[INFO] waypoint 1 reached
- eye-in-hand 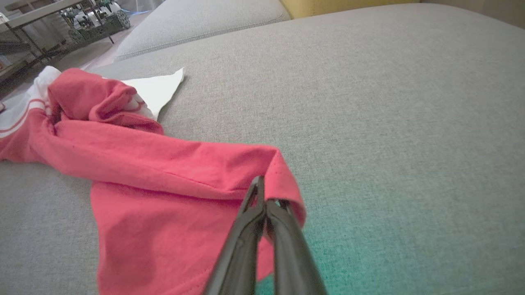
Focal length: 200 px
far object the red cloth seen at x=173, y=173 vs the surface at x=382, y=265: red cloth seen at x=173, y=173
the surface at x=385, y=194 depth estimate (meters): 0.126
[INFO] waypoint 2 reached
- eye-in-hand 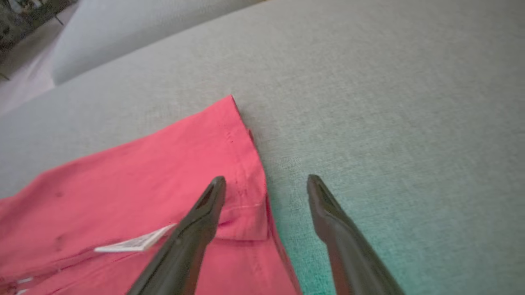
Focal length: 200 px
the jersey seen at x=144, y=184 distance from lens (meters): 0.149
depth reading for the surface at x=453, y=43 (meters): 0.166
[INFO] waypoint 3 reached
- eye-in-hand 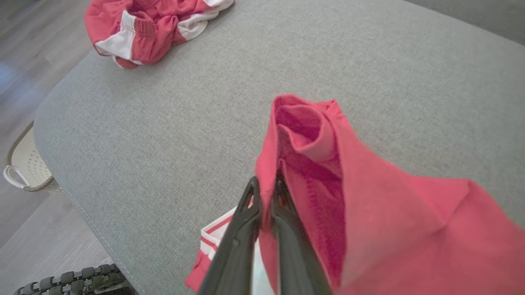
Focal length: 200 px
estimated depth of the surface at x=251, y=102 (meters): 0.224
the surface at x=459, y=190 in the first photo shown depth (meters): 0.119
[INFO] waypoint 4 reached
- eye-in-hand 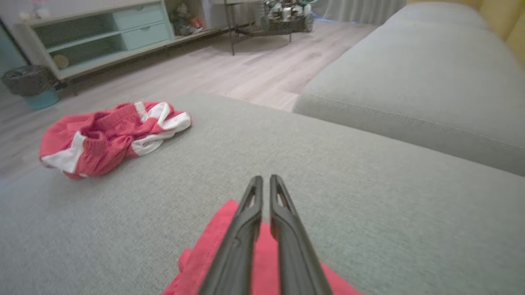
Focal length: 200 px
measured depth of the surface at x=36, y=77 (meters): 1.306
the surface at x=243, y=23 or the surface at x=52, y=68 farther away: surface at x=243, y=23
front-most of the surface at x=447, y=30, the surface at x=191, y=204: surface at x=191, y=204
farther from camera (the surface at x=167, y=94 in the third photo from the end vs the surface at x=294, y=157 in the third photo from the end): surface at x=167, y=94 in the third photo from the end
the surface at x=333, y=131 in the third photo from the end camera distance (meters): 0.153
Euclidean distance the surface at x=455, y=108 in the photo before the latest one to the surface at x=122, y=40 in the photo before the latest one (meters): 0.366
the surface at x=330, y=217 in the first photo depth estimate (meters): 0.126
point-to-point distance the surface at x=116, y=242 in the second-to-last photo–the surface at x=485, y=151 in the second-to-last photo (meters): 0.368
